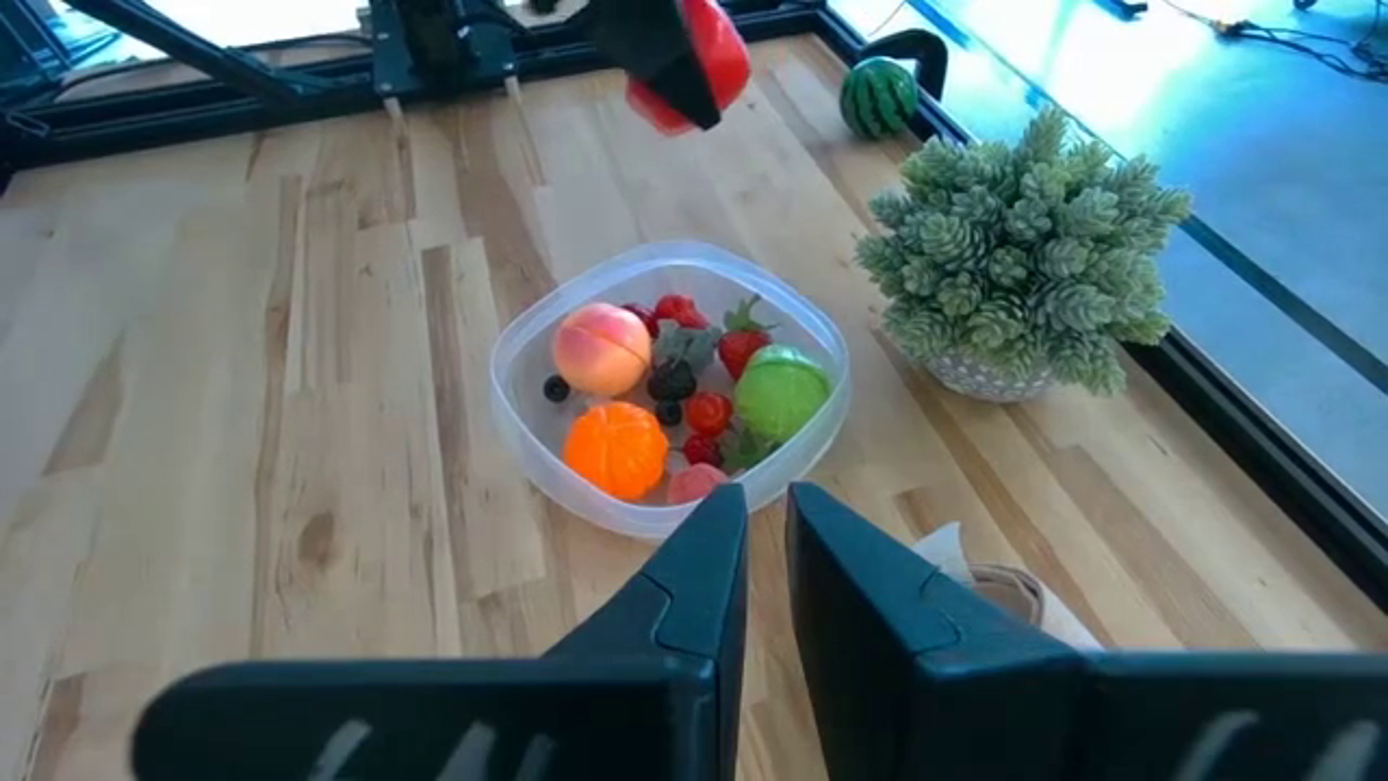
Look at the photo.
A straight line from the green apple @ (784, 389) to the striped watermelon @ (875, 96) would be 37 cm long.
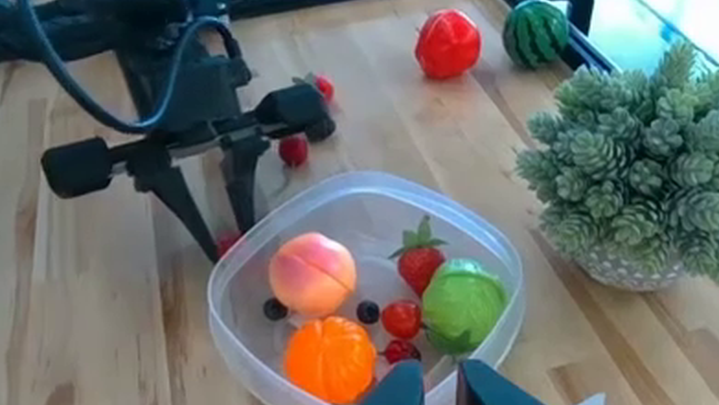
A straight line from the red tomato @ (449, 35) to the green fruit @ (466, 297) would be 35 cm long.
